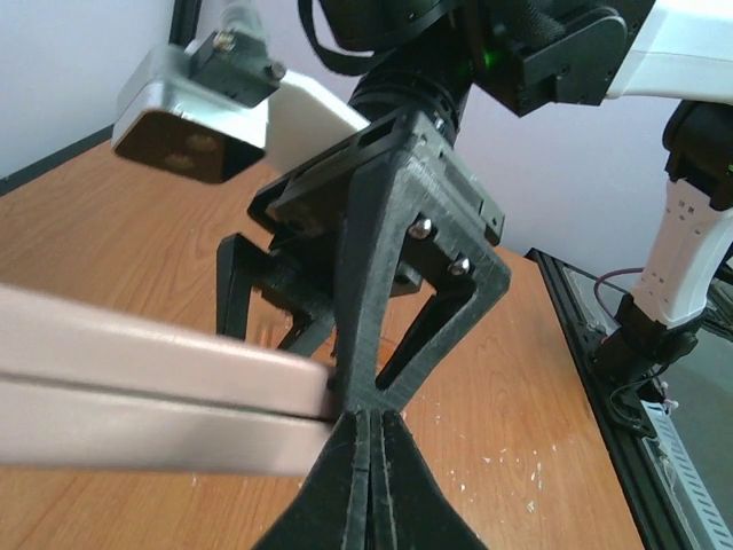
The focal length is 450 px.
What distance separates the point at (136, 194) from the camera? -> roughly 52 centimeters
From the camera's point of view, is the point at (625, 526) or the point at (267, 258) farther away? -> the point at (625, 526)
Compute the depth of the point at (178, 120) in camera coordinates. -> roughly 13 centimeters
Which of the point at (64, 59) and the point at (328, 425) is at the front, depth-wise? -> the point at (328, 425)
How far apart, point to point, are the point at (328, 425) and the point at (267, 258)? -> roughly 10 centimeters
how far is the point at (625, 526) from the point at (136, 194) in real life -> roughly 63 centimeters
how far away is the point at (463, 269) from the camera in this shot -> roughly 14 centimeters
